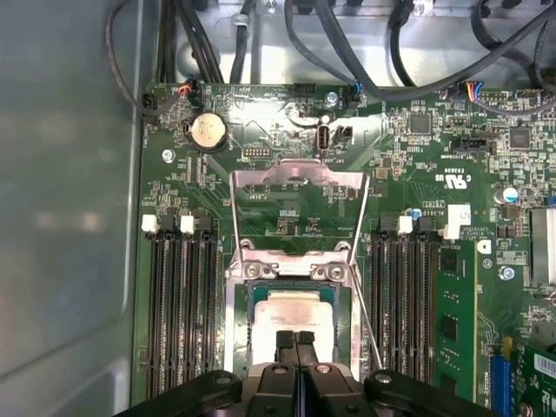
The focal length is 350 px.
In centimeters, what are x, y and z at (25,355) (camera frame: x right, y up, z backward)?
(-8.5, -4.9, -11.6)

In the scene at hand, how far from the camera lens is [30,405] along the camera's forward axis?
11.9 centimetres

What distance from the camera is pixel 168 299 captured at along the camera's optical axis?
194mm

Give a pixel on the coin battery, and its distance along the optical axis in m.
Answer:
(209,132), 0.196 m

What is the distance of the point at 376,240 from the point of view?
0.637 ft

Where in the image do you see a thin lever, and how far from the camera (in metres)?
[369,318], 0.192 metres

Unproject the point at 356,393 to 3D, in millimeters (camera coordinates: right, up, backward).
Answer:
(23, -51, -96)

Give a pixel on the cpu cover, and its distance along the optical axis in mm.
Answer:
(261, 179), 192 mm

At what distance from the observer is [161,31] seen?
0.220m

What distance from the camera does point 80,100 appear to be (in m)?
0.144

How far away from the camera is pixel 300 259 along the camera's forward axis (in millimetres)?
190

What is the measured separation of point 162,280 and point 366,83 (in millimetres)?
153

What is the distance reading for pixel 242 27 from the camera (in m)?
0.220

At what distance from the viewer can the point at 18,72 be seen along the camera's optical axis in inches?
4.28

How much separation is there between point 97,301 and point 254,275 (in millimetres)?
78

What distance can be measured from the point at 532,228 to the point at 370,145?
103 mm

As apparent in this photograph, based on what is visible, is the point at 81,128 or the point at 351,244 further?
the point at 351,244

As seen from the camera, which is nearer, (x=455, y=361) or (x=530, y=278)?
(x=455, y=361)

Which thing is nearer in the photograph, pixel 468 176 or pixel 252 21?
pixel 468 176

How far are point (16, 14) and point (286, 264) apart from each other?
15.1 centimetres
